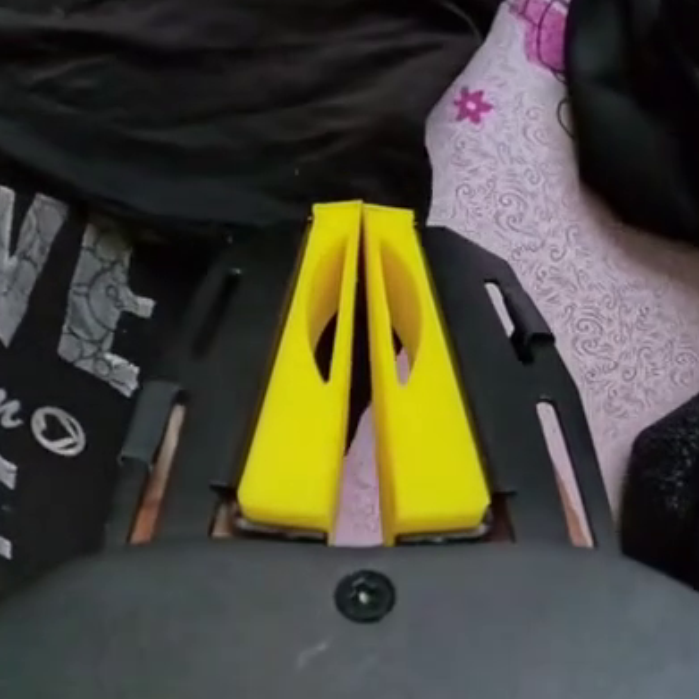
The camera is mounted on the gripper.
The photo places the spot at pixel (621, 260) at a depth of 201 mm.
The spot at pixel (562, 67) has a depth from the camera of 184 mm.
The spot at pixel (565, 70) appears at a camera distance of 179 mm.
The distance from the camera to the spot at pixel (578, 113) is 181 mm.
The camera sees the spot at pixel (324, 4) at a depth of 190 mm.
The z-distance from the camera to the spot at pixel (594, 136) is 181 mm.
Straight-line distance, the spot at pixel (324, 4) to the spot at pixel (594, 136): 136 mm.
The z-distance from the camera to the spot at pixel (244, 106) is 209 mm.
